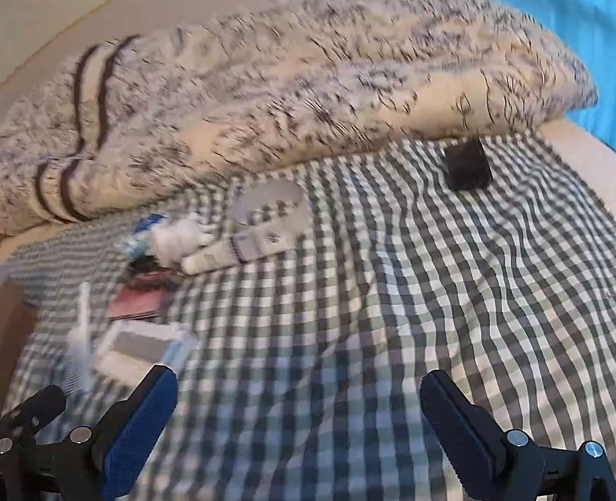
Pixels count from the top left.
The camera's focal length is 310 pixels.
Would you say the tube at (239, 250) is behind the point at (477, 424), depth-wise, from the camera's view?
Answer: yes
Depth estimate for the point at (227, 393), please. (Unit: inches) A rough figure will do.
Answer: 8 in
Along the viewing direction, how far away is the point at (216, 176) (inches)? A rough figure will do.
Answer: 17 in
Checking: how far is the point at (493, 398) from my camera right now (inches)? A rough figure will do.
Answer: 6 in
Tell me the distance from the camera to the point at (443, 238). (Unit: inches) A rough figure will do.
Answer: 10 in
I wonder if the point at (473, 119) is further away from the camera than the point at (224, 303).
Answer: yes
